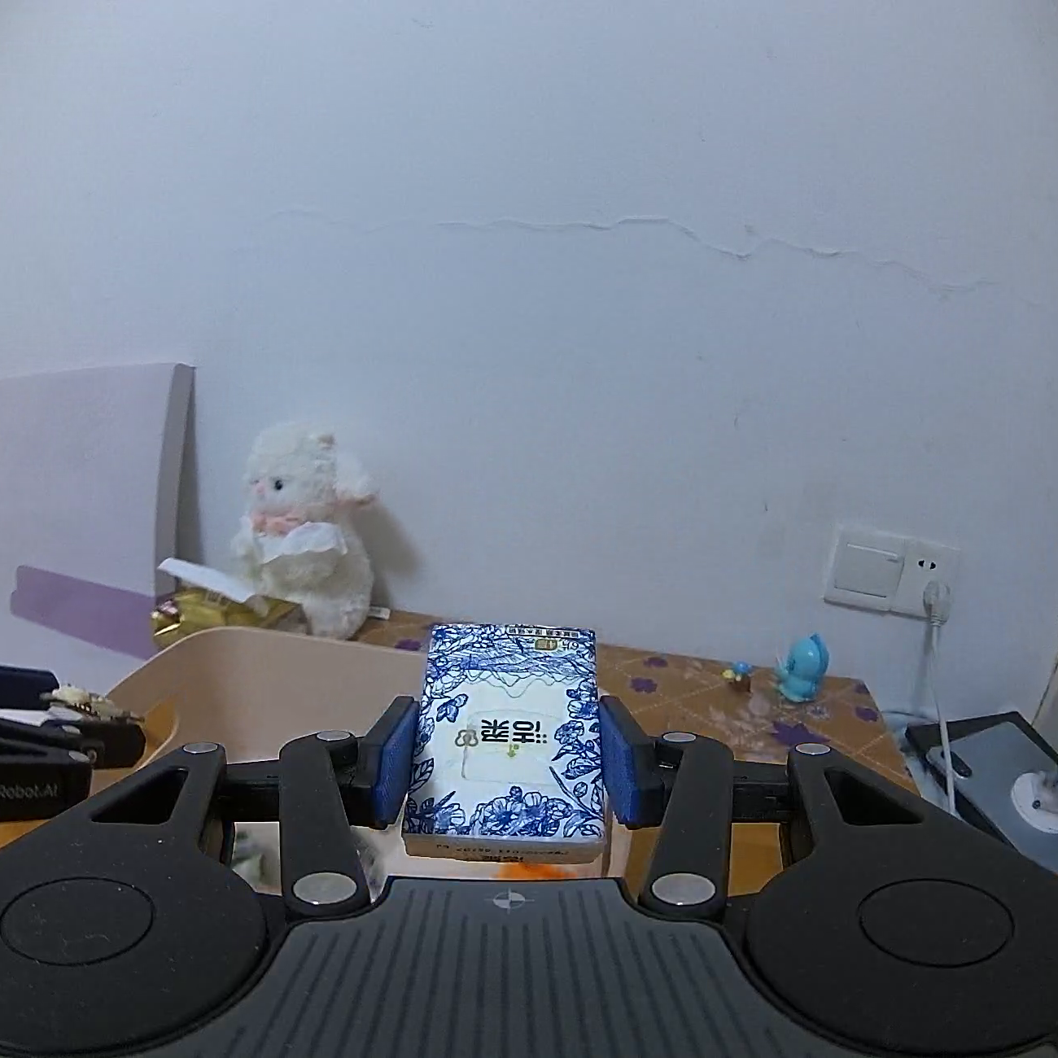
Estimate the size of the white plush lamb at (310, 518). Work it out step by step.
Actual span ≈ 17.5 cm
Opposite edges: (295, 602), (326, 433)
Apparent span = √((326 − 295)² + (602 − 433)²) = 172 px
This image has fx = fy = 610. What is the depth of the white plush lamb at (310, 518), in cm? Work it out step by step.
Distance = focal length × actual span / apparent span = 610 × 17.5 / 172 = 62.1 cm
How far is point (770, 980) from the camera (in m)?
0.042
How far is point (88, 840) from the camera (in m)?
0.056
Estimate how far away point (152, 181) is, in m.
0.597
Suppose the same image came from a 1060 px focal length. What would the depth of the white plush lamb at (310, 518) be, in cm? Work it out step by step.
Distance = focal length × actual span / apparent span = 1060 × 17.5 / 172 = 107.8 cm
